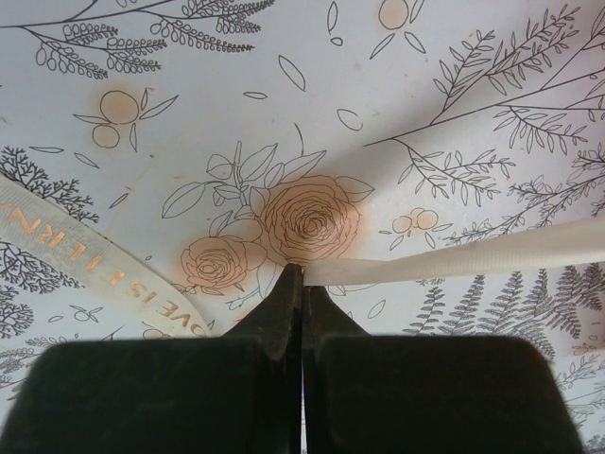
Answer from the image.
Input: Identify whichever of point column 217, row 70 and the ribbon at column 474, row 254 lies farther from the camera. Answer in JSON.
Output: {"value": "ribbon at column 474, row 254"}
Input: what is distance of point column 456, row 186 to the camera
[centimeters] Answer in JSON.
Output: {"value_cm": 14.5}
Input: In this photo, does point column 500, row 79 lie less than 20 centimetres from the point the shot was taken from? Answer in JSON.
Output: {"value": true}
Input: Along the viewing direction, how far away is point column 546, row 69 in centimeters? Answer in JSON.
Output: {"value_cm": 12.5}
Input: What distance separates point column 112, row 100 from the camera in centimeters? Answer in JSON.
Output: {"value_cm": 11.5}
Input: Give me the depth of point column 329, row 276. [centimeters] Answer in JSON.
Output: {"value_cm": 15.7}
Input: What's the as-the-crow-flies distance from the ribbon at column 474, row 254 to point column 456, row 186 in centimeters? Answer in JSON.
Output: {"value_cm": 3.6}
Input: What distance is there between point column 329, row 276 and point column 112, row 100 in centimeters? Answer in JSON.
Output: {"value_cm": 10.2}
